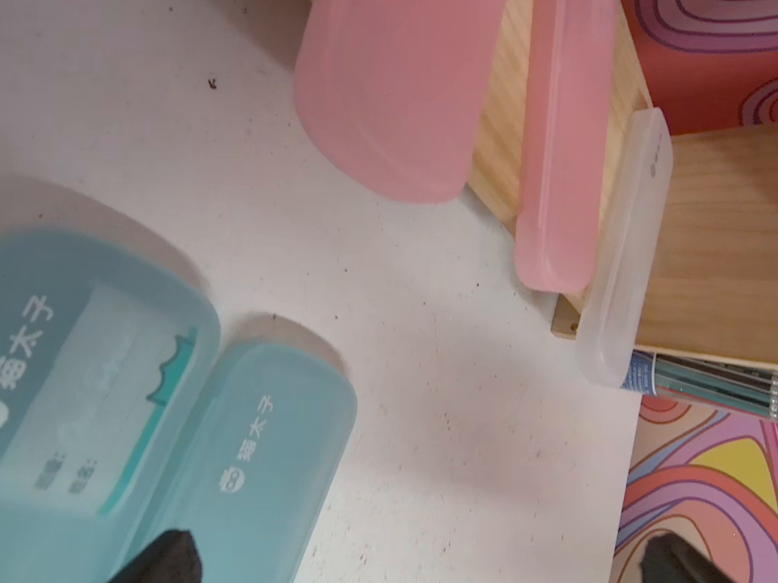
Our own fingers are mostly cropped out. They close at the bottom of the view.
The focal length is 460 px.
My fingers vs the pink case at (395, 57): how far apart, left to right (inches)? left: 0.5in
Along the approach direction, how far must the gripper still advance to reach the pink case at (395, 57) (inches)? 4.2in
In the hand cam, gripper up or down to aim squarely at the pink case at (395, 57)? up
